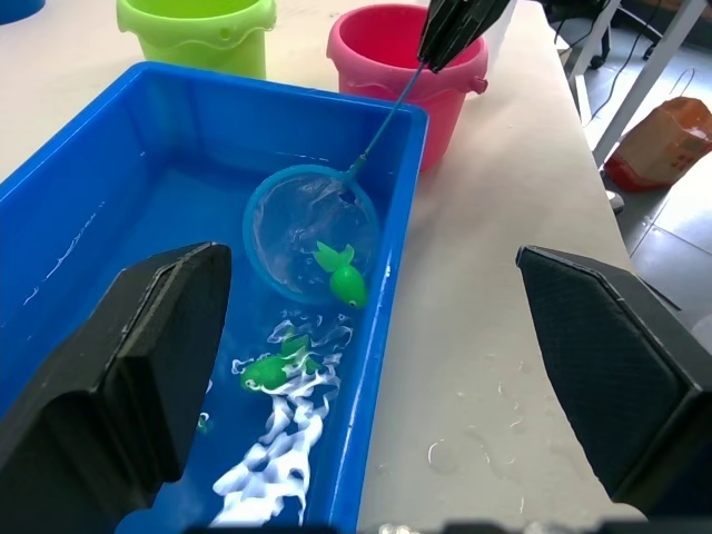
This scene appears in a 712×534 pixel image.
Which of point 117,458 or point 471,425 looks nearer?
point 117,458

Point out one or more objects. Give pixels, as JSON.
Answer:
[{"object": "pink bucket", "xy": [409, 60]}, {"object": "net", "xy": [312, 231]}]

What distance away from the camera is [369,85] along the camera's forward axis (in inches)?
11.15

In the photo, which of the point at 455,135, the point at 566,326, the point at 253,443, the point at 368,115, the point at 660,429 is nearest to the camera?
the point at 660,429

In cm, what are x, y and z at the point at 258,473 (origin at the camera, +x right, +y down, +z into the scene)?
(-4.1, 8.8, 18.6)

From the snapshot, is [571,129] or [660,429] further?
[571,129]

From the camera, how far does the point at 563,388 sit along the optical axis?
0.273 ft

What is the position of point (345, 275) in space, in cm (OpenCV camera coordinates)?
(-0.5, 0.5, 22.4)

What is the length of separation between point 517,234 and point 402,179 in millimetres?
133

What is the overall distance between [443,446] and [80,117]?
0.869ft

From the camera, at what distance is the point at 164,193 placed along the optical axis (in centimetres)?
30.6

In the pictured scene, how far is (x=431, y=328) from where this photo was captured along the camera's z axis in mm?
258

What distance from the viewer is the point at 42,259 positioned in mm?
224

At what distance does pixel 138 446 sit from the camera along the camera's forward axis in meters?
0.062

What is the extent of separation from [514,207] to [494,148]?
3.22 inches

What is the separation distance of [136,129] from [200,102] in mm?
46

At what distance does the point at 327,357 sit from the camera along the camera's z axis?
0.223 meters

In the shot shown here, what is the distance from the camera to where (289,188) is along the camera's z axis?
0.243 m
